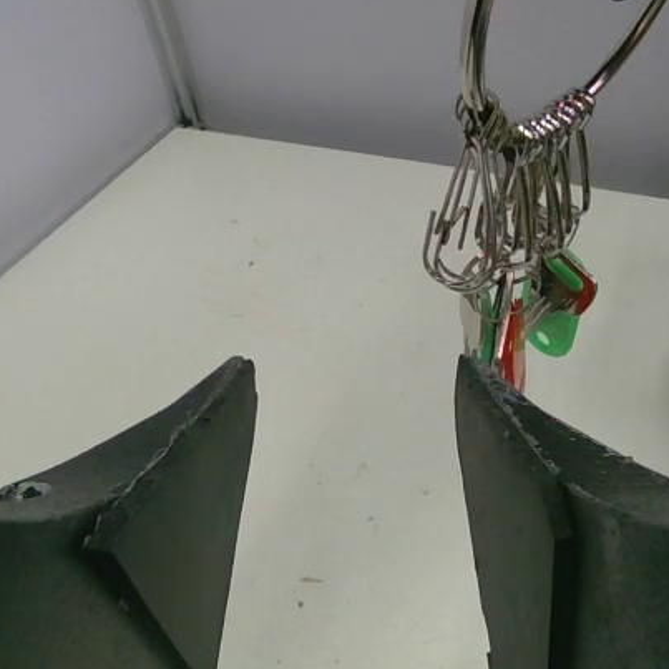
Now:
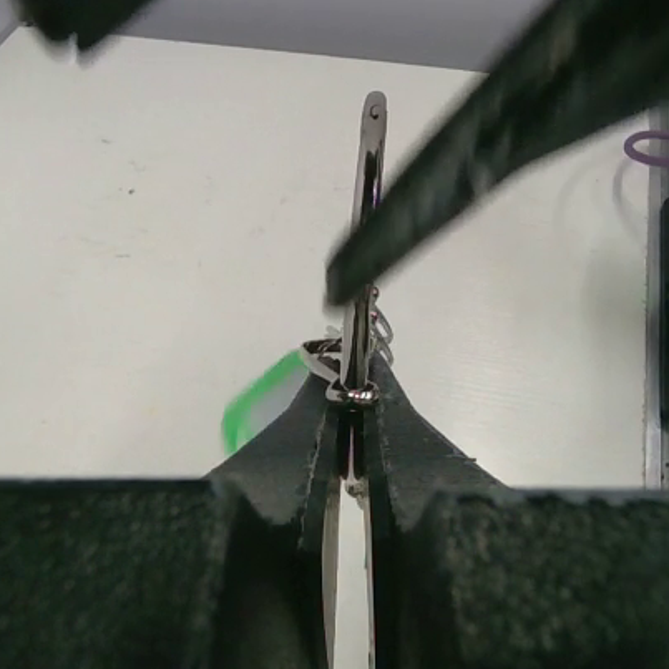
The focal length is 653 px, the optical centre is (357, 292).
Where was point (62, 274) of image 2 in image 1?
[184, 326]
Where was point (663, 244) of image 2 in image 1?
out of view
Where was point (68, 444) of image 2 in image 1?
hidden
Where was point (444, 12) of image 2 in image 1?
hidden
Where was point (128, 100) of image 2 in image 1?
[258, 189]
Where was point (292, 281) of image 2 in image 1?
[383, 350]
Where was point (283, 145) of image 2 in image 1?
[387, 235]
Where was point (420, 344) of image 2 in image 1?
hidden
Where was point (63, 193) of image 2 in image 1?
[194, 260]
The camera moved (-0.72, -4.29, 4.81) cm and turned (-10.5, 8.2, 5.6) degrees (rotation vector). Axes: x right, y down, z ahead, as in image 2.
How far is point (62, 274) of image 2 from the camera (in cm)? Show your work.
Same point in image 1: (184, 326)
Lens distortion: small
Corrected for the turn = (184, 326) rotated by (10.5, -8.2, -5.6) degrees = (76, 227)
Shift in y = 227 − 274 = -47 px
Pixels from centre = 227 − 292 = -65 px
Depth = (focal length × move down − pixels from centre × move ahead) / shift = (653 × (-4.29) − (-65) × 4.81) / (-47) = (-2801.37 − (-312.65)) / (-47) = -2488.72 / (-47) = 53.0 cm
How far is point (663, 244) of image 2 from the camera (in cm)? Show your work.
Same point in image 1: out of view, so can't triangulate
Estimated depth ≈ 50.5 cm
